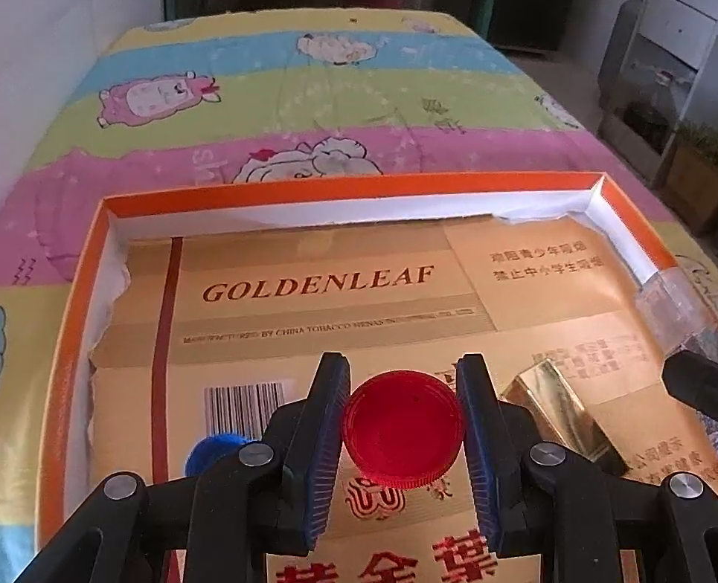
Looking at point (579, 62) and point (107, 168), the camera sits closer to point (107, 168).
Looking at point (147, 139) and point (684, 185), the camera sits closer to point (147, 139).
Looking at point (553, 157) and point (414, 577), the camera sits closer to point (414, 577).
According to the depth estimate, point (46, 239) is 22.8 centimeters from the camera.
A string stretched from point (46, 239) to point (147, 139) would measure 11.6 centimeters.
